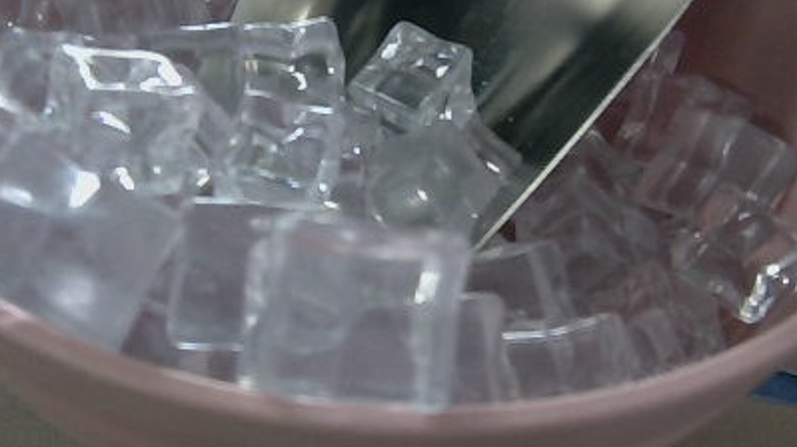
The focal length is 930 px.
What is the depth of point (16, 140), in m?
0.147
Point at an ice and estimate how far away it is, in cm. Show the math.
Position in the image: (352, 298)
Edges: (347, 399), (362, 222)
Size in pixels = √((362 - 347)² + (399 - 222)²) = 178 px
True size ≈ 2.4 cm
Distance = focal length × true size / size in pixels = 930 × 2.4 / 178 = 12.5 cm
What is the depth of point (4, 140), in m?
0.146
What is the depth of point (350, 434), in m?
0.118
